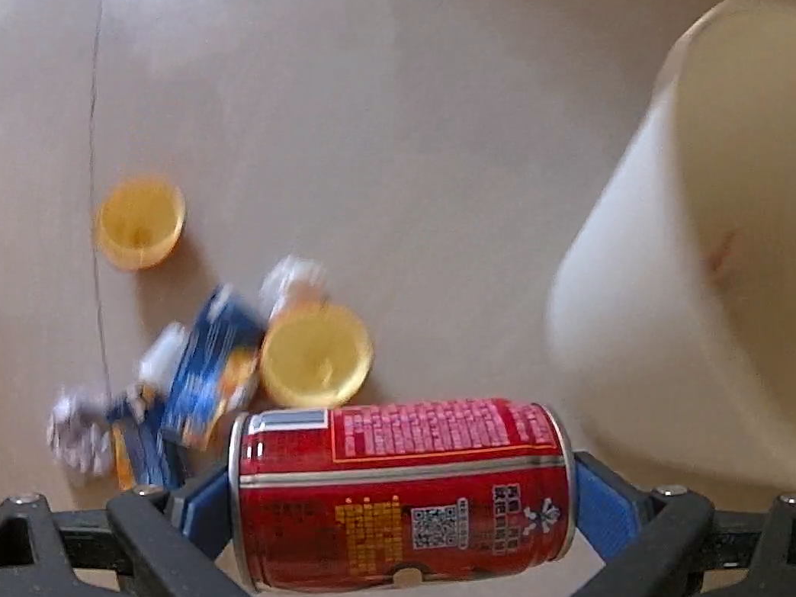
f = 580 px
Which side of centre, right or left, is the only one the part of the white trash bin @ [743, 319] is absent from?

left

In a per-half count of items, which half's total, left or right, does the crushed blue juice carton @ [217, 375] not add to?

right

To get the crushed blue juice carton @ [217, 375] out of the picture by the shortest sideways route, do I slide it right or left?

left

